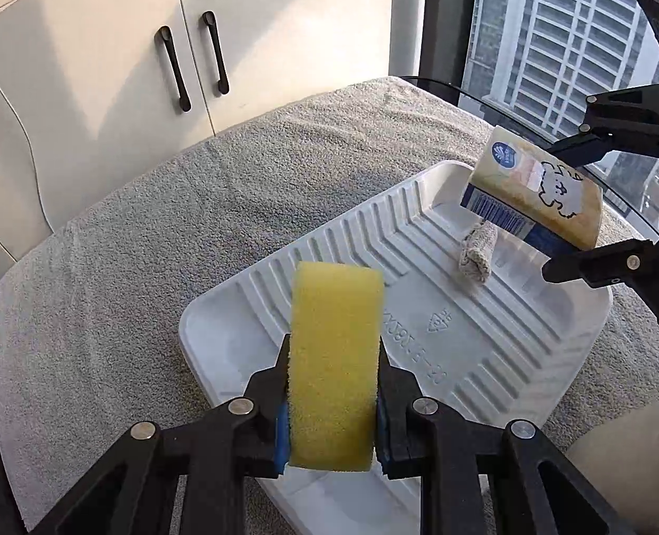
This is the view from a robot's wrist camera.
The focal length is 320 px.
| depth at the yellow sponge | 9.0 centimeters |
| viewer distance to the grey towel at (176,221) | 26.8 centimeters |
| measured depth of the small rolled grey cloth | 21.8 centimeters |
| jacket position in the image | Not in this picture |
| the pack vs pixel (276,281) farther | Pixel (276,281) |
